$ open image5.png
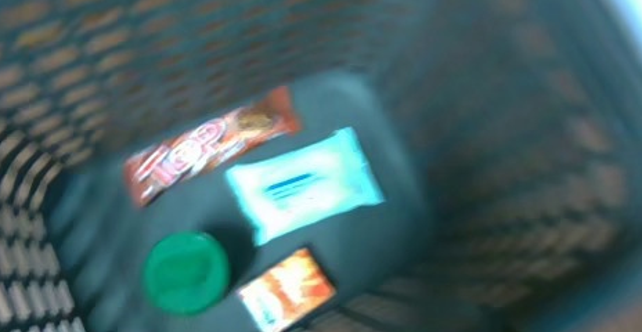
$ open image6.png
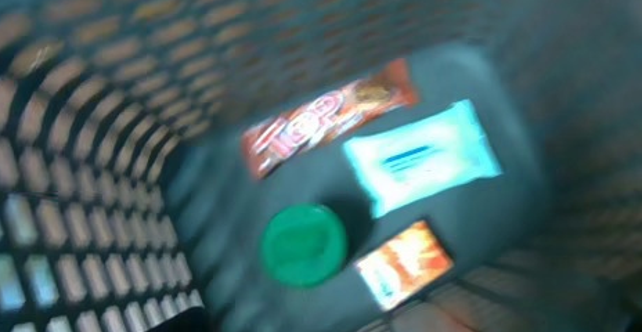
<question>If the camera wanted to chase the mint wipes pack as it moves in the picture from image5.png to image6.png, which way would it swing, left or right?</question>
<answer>right</answer>
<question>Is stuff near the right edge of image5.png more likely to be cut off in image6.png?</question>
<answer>yes</answer>
